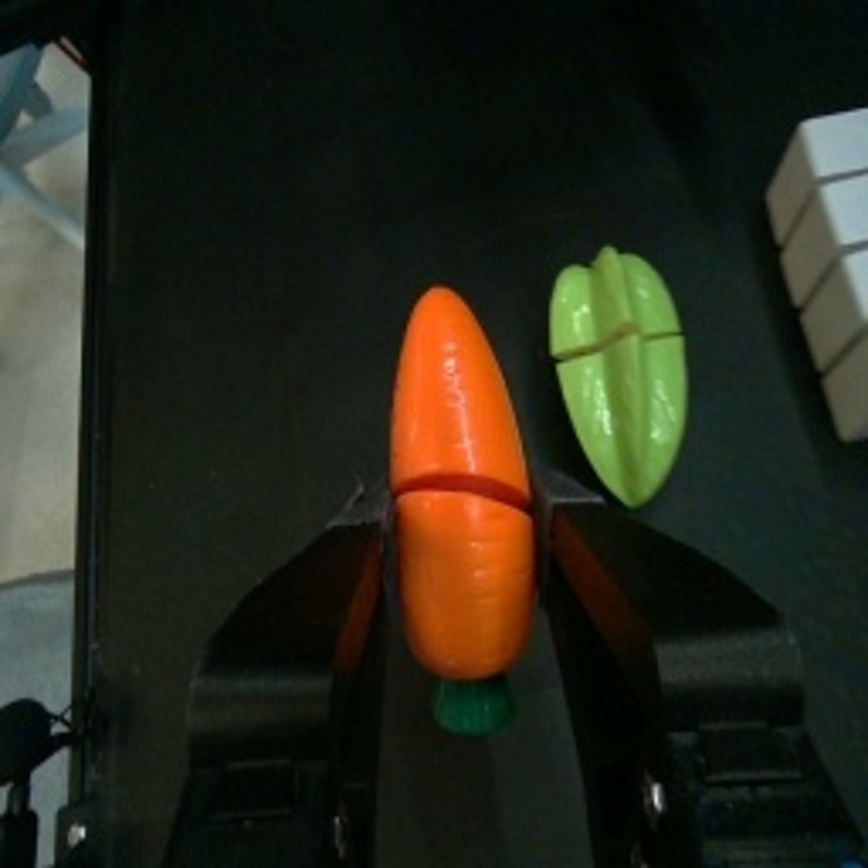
Measure the width of the yellow-green starfruit at (618, 367) from the image. Around 2.0 inches, I'd say.
Where along the depth axis is the orange carrot at (462, 476), counting from the camera? Approximately 4.8 inches.
distance from camera to the yellow-green starfruit at (618, 367)? Approximately 8.0 inches.
